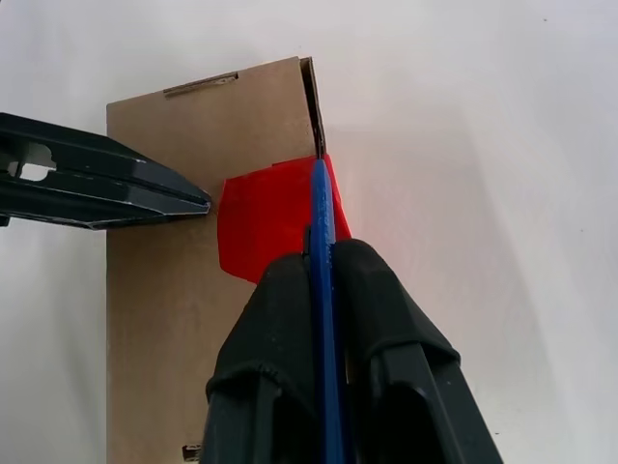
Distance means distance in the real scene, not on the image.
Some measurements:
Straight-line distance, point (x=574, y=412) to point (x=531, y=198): 10.2 centimetres.
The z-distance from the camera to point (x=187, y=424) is 11.4 centimetres.
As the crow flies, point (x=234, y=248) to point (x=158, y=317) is 3.4 centimetres.
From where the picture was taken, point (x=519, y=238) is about 19.0 centimetres away.
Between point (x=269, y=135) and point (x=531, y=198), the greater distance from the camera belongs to point (x=531, y=198).
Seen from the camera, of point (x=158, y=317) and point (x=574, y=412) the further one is point (x=574, y=412).
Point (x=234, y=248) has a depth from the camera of 13.0 centimetres.
